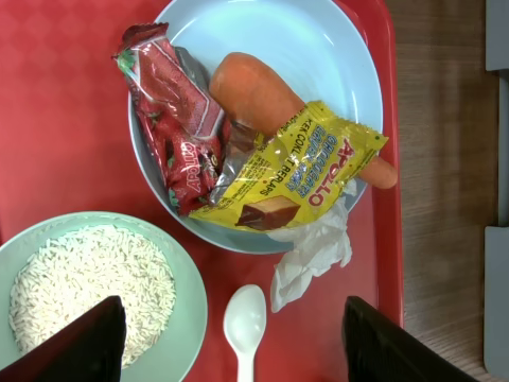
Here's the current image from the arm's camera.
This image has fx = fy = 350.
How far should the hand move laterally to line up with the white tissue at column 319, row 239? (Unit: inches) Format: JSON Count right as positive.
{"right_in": 2}
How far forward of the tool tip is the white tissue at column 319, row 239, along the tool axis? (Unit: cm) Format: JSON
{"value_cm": 11}
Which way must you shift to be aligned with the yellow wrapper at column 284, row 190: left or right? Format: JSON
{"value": "right"}
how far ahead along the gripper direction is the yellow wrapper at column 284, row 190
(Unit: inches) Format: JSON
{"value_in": 3}
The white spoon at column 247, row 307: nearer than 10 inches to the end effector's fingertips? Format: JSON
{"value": true}
